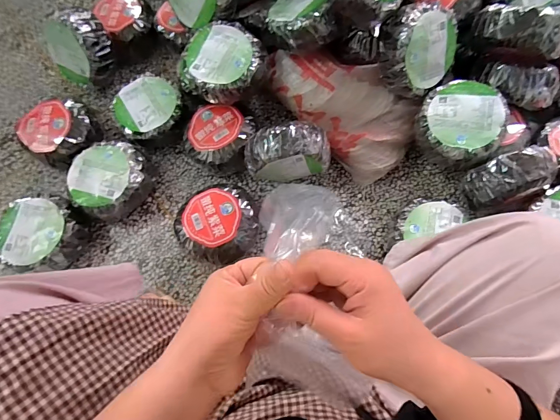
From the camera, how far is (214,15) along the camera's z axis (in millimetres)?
815

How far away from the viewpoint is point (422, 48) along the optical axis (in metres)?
0.709

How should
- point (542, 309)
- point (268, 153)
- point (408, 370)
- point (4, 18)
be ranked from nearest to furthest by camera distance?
point (408, 370), point (542, 309), point (268, 153), point (4, 18)

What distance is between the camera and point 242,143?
819mm

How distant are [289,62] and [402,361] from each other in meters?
0.751

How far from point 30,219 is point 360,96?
31.40 inches

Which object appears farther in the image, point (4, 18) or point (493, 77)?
point (4, 18)

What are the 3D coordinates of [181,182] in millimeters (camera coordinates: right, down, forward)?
(-251, -72, 896)

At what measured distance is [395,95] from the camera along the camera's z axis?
79.4 cm

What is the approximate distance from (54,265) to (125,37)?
0.605 metres

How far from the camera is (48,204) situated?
31.23 inches

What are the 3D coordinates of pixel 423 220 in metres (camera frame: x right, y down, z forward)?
(0.313, 0.022, 0.734)

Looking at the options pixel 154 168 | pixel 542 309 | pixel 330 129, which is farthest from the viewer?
pixel 154 168

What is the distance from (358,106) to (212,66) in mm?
347

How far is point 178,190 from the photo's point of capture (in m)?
0.891

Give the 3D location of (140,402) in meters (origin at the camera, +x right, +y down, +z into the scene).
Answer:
(-0.095, 0.133, 0.241)

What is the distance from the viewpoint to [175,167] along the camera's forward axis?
91.3cm

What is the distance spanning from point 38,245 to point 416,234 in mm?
818

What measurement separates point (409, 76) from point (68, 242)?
83.2 cm

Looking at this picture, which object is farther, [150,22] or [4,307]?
[150,22]

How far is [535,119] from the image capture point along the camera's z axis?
2.713ft

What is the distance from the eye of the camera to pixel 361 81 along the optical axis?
2.731ft

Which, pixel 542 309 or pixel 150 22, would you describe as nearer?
pixel 542 309
